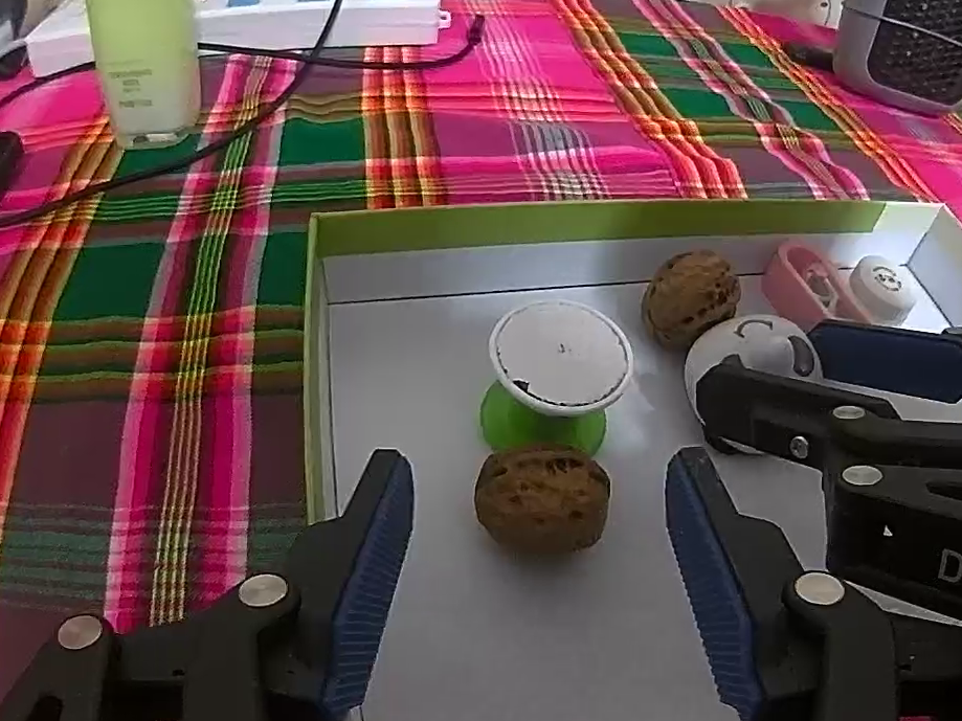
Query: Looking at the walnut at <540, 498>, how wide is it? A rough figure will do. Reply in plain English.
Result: About 3 centimeters.
